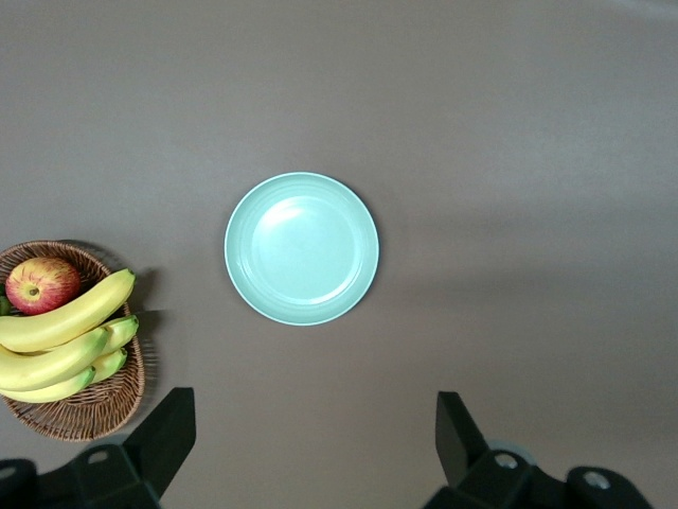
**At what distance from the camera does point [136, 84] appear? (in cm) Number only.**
52

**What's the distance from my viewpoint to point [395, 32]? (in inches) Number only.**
20

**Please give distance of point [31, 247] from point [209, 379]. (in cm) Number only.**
29

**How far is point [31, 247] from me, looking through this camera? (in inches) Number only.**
21

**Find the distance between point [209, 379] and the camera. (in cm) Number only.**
58

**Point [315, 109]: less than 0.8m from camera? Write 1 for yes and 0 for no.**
1

